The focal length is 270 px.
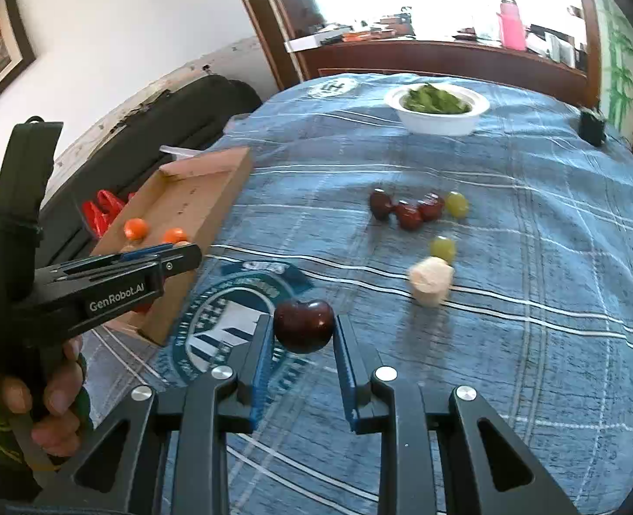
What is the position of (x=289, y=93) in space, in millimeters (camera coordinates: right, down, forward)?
(-62, -416, 589)

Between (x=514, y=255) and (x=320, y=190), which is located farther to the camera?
(x=320, y=190)

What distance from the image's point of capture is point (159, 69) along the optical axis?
97.9 centimetres

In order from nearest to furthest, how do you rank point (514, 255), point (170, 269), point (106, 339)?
1. point (170, 269)
2. point (514, 255)
3. point (106, 339)

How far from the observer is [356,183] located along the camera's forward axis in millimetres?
291

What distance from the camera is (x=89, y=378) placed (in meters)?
0.196

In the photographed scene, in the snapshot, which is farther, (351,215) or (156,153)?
(156,153)

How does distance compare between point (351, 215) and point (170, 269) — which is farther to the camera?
point (351, 215)

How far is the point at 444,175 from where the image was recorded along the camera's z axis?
0.870 feet

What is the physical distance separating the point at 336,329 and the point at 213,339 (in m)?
0.144

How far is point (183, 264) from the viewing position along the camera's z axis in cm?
17.0

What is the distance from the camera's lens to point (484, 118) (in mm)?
332

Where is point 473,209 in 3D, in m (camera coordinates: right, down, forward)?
(0.153, -0.046, 0.226)

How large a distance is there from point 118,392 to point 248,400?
0.732 ft

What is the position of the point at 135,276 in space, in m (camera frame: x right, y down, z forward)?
(-0.087, 0.009, 0.108)

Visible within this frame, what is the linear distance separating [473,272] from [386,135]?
251 millimetres

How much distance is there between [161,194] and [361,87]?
481 mm

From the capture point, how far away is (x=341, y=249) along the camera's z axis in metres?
0.239

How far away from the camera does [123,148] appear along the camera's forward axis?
2.991 ft

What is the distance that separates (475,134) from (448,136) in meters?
0.045

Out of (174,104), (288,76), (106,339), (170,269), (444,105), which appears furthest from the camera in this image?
(288,76)

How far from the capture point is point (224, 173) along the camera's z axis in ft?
1.298

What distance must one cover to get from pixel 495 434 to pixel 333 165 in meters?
0.331
